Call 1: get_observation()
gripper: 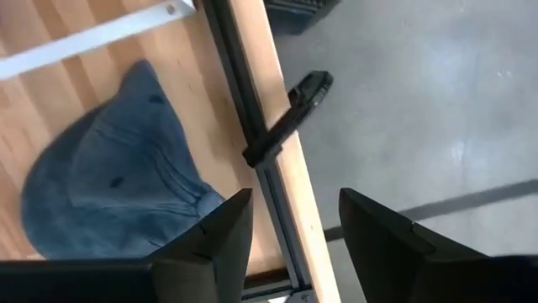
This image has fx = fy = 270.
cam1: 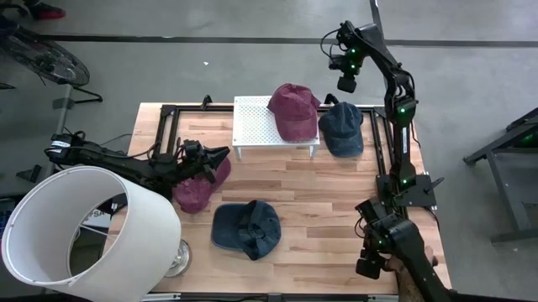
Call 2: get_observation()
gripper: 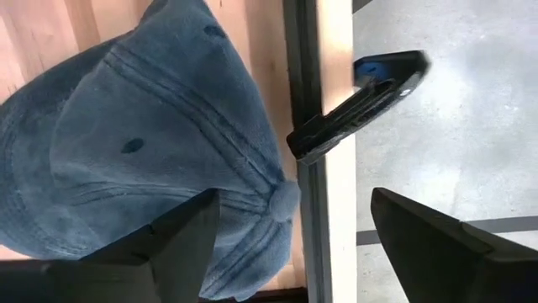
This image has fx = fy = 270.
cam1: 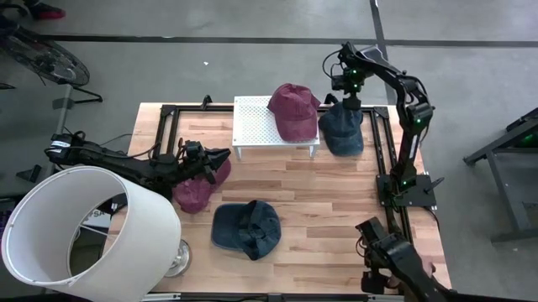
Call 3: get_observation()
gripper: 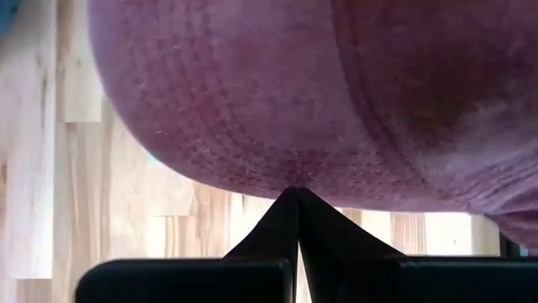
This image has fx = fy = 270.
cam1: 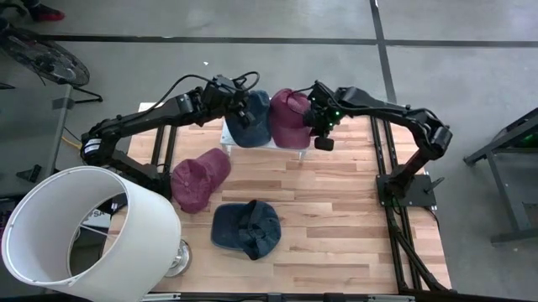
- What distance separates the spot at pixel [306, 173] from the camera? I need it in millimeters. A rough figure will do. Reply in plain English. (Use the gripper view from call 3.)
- Relative to the camera, the spot at pixel [306, 173] sits at a depth of 119 millimeters.
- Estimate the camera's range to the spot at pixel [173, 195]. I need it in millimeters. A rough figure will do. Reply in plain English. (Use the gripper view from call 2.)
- Judging by eye, the spot at pixel [173, 195] is 112 millimeters from the camera.
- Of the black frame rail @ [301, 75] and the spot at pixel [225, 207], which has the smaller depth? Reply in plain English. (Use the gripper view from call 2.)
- The nearer to the camera, of the black frame rail @ [301, 75] and the spot at pixel [225, 207], is the spot at pixel [225, 207].
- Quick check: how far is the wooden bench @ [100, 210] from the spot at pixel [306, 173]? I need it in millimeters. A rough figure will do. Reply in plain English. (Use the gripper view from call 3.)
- The wooden bench @ [100, 210] and the spot at pixel [306, 173] sit about 219 millimeters from each other.
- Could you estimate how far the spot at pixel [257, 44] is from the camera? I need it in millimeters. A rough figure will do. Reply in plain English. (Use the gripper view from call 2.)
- The picture puts the spot at pixel [257, 44] at a depth of 172 millimeters.
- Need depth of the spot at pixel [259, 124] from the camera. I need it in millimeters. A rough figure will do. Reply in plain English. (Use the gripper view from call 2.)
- The distance between the lens and the spot at pixel [259, 124] is 101 millimeters.
